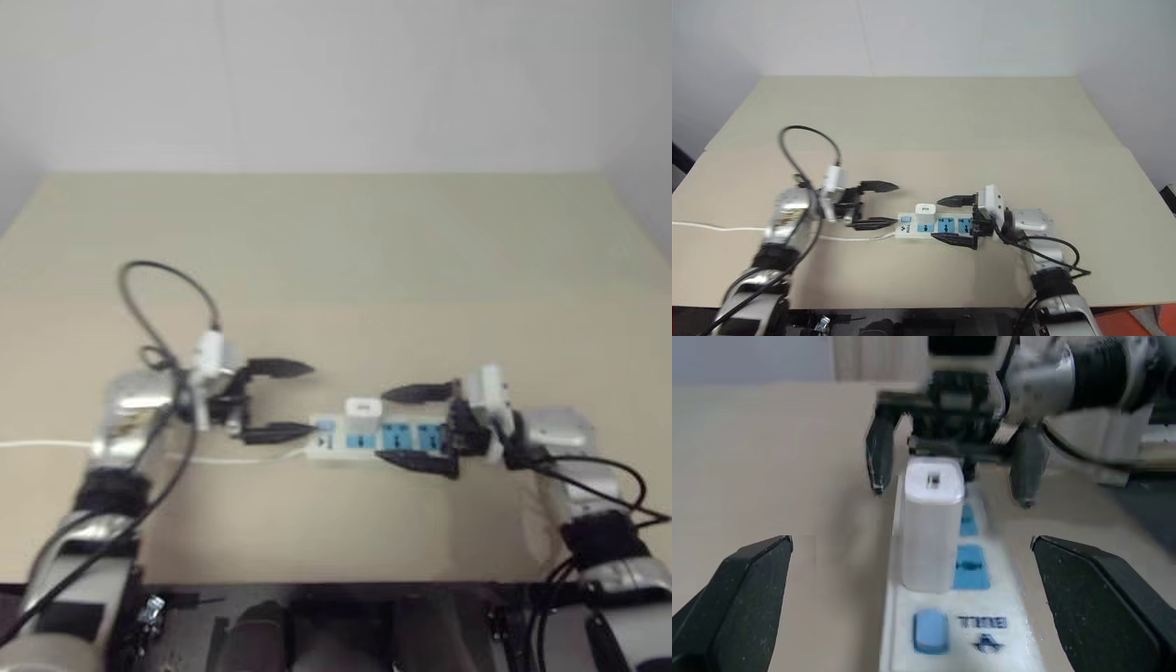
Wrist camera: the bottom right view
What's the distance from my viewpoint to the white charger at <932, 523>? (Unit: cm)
~14.8 cm.

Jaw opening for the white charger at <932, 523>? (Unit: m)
~0.024 m.

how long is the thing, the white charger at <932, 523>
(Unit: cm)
~6.1 cm.

